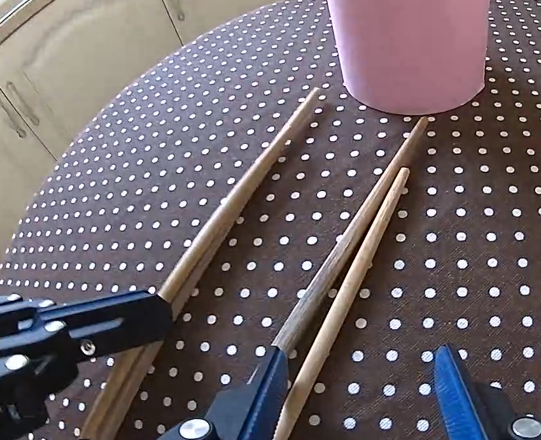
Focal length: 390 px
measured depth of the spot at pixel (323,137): 7.7in.
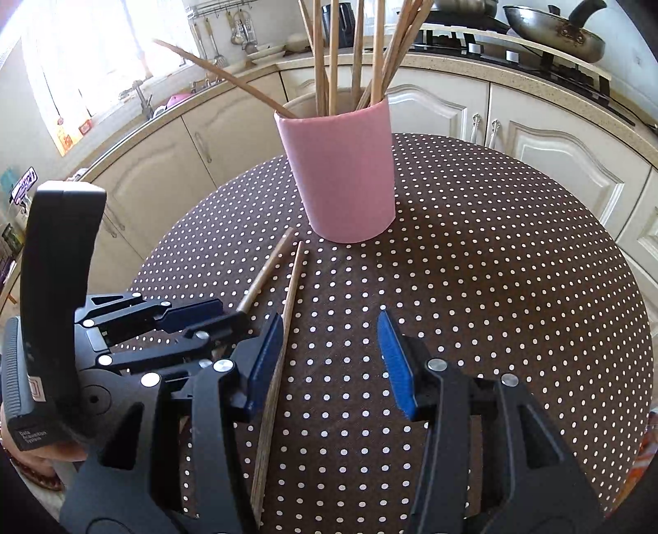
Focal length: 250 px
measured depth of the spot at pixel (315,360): 6.1in.
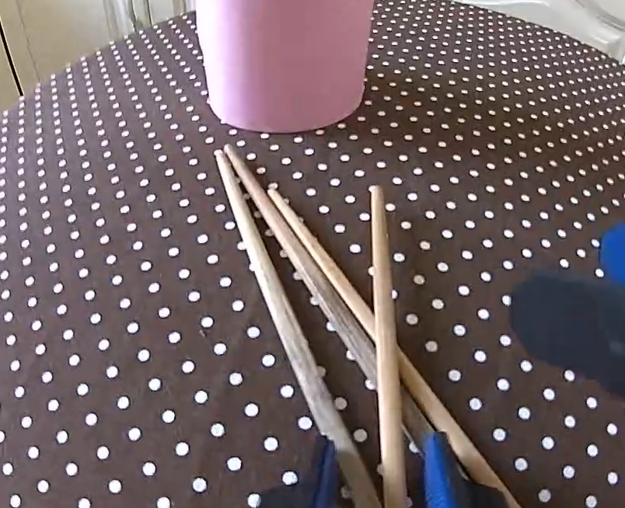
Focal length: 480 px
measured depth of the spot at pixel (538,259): 7.0in.
